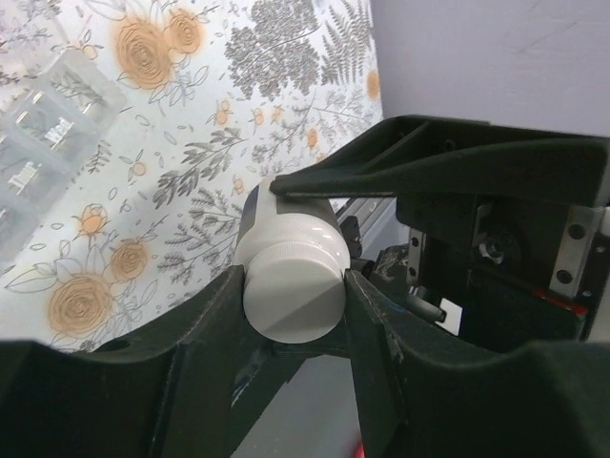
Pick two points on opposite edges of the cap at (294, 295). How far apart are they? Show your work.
Physical size ≈ 4.0 cm
Edges: (294, 242), (294, 343)
Size in pixels = 343 - 242 = 101 px
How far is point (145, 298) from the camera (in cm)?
27.6
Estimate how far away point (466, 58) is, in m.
0.511
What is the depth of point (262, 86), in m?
0.350
